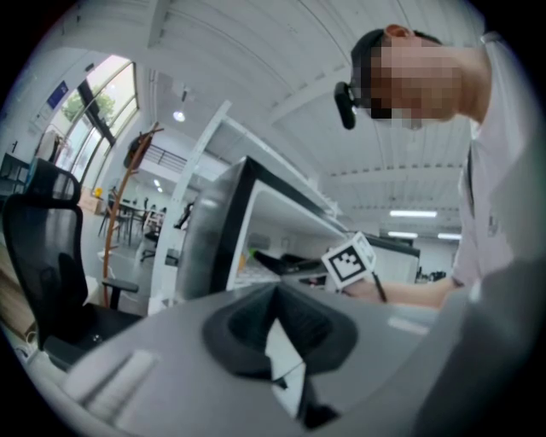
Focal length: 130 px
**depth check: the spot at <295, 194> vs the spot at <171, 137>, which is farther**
That would be the spot at <171, 137>.

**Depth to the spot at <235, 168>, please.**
The spot at <235, 168> sits about 15.2 cm away.

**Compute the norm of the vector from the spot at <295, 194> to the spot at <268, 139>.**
About 197.0 cm apart.

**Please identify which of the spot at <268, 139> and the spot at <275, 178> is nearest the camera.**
The spot at <275, 178> is closer to the camera.

